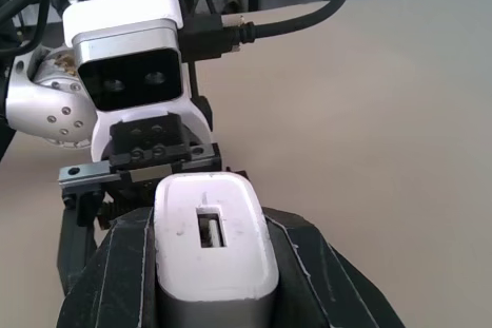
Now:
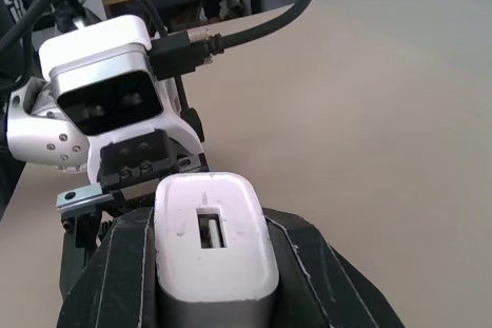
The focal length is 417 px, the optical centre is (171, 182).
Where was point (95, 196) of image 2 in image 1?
[101, 175]
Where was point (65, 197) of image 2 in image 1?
[69, 172]
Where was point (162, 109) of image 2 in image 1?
[182, 92]
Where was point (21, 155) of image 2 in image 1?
[18, 124]
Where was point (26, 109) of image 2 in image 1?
[30, 76]
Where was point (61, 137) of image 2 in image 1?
[64, 110]
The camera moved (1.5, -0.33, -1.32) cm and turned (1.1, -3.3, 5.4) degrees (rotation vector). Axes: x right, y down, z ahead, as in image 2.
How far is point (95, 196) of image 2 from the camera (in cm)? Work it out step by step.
Match in image 1: (101, 175)
Lens distortion: small
Without the rotation = (101, 175) rotated by (-1.1, 3.3, -5.4) degrees = (125, 188)
Parallax in x = 125 − 95 = 30 px
Pixels from centre = 125 − 171 = -46 px
Depth = (focal length × move right − pixels from centre × move ahead) ÷ parallax = (417 × 1.5 − (-46) × (-1.32)) ÷ 30 = (625.5 − 60.72) ÷ 30 = 564.78 ÷ 30 = 18.8 cm
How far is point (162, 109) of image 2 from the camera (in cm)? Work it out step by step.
Match in image 1: (182, 92)
Lens distortion: small
Without the rotation = (182, 92) rotated by (-1.1, 3.3, -5.4) degrees = (198, 98)
Parallax in x = 198 − 162 = 36 px
Pixels from centre = 198 − 171 = 27 px
Depth = (focal length × move right − pixels from centre × move ahead) ÷ parallax = (417 × 1.5 − 27 × (-1.32)) ÷ 36 = (625.5 − (-35.64)) ÷ 36 = 661.14 ÷ 36 = 18.4 cm
